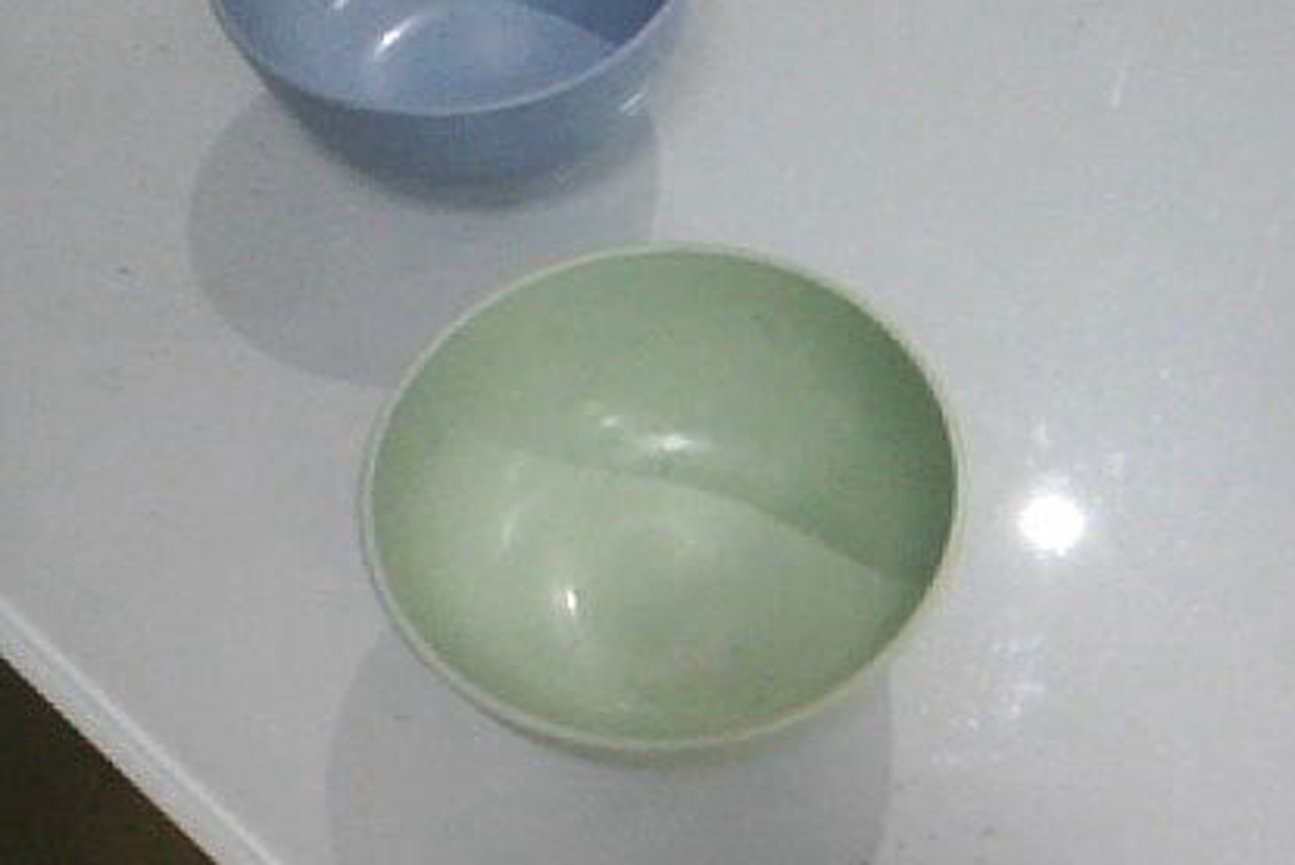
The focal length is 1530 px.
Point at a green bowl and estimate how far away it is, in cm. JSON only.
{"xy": [659, 479], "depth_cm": 39.1}
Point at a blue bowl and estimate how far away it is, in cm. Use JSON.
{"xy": [457, 48], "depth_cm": 48.4}
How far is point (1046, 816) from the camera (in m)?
0.365
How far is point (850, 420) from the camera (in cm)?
37.3
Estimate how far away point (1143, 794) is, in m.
0.367
